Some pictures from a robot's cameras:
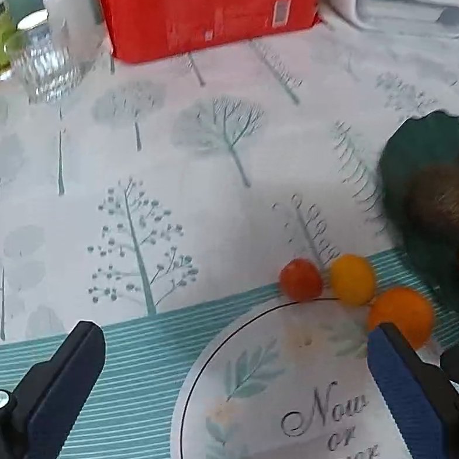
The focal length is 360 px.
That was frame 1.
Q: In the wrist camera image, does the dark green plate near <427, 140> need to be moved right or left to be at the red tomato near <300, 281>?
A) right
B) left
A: B
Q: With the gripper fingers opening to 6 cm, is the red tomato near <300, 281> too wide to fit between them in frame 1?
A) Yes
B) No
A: B
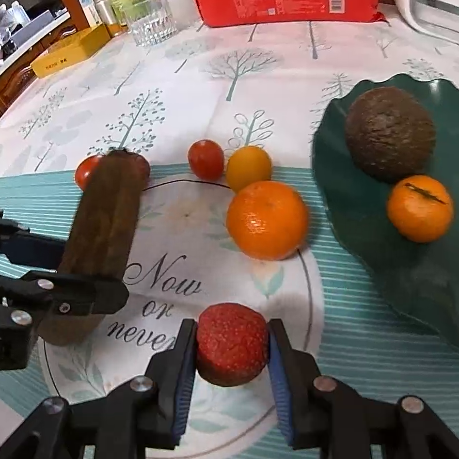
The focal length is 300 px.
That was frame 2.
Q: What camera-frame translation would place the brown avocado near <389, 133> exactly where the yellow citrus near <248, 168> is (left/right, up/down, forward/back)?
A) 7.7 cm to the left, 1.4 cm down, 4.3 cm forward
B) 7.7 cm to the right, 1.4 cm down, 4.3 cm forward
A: A
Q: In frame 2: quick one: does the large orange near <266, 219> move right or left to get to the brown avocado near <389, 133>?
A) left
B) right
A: B
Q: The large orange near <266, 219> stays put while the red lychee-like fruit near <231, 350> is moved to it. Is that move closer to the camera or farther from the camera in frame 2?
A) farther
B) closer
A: A
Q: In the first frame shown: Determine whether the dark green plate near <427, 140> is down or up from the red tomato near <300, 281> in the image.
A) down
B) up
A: B
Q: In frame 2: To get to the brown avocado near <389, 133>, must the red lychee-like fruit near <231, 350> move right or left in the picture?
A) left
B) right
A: B
